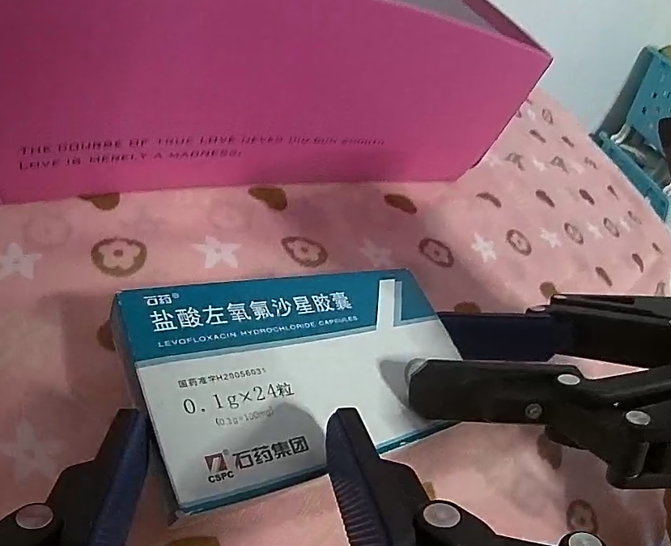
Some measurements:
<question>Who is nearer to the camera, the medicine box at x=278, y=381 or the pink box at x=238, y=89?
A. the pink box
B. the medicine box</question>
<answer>B</answer>
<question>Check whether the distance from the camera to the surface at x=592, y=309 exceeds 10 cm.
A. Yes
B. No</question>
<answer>A</answer>
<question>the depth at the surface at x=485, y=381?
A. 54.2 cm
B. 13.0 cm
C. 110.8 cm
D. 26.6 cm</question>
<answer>B</answer>
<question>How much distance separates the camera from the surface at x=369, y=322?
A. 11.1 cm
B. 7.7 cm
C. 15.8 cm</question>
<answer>C</answer>
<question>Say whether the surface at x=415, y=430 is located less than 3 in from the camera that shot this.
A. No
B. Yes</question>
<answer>A</answer>
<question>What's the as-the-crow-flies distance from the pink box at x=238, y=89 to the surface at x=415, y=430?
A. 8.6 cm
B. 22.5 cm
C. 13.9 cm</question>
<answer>C</answer>
